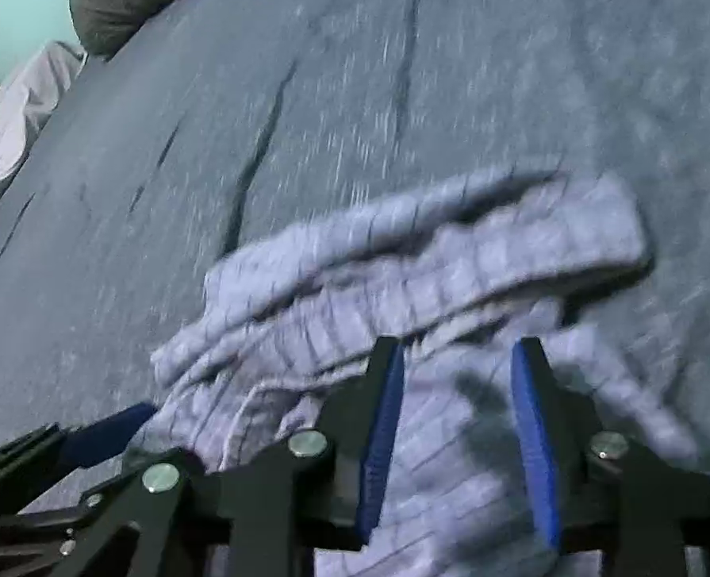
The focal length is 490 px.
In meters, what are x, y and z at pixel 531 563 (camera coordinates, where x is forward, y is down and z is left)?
(0.121, 0.082, -0.046)

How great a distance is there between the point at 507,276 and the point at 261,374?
0.113m

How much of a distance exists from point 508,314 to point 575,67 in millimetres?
144

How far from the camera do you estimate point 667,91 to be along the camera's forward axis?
0.178 m

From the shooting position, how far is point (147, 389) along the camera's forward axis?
0.290 m

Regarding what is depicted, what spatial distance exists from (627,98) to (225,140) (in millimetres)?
296

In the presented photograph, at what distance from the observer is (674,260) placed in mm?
148

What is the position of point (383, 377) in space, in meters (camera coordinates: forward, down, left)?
(0.108, 0.020, -0.006)

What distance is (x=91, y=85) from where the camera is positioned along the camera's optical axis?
92.0 cm

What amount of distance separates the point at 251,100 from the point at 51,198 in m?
0.457

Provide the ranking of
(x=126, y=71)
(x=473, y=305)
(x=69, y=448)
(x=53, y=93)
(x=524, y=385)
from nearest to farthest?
(x=524, y=385) → (x=473, y=305) → (x=69, y=448) → (x=126, y=71) → (x=53, y=93)

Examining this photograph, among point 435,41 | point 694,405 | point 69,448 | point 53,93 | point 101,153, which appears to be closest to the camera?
point 694,405

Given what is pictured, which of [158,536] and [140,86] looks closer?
[158,536]

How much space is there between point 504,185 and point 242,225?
0.580ft

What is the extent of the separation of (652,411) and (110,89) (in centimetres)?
92.8

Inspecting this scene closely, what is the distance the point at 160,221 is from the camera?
370 mm

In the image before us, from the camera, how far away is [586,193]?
0.172 meters

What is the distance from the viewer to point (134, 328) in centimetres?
32.7

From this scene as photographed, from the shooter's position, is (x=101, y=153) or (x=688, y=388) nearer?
(x=688, y=388)

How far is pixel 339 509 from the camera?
7.4cm

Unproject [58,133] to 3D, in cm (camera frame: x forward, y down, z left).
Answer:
(88.0, -29.8, 65.7)

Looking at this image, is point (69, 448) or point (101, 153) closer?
point (69, 448)

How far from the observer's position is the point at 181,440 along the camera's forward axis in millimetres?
191
